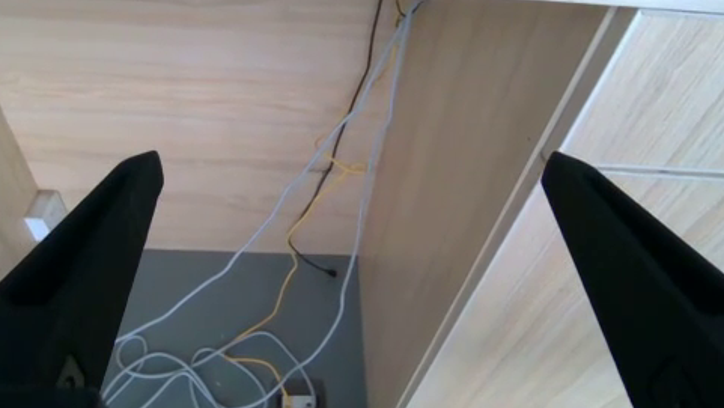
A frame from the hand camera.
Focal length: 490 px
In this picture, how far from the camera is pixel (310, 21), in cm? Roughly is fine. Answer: 84 centimetres
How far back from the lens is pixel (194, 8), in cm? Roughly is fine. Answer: 81 centimetres
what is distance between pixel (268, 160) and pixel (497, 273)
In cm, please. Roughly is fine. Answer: 68 centimetres
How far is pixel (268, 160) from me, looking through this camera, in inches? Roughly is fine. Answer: 42 inches
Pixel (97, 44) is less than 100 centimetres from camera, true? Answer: Yes
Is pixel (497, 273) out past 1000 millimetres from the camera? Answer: No
